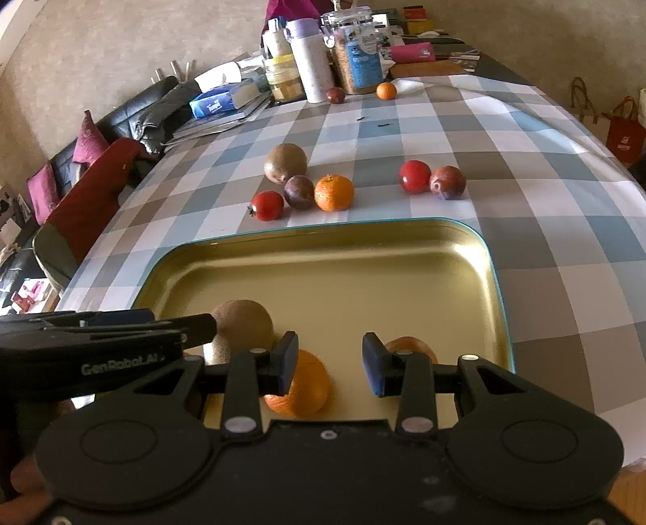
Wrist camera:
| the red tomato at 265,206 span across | 0.036 m |
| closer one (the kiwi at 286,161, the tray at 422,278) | The tray |
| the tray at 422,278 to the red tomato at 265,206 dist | 0.176 m |
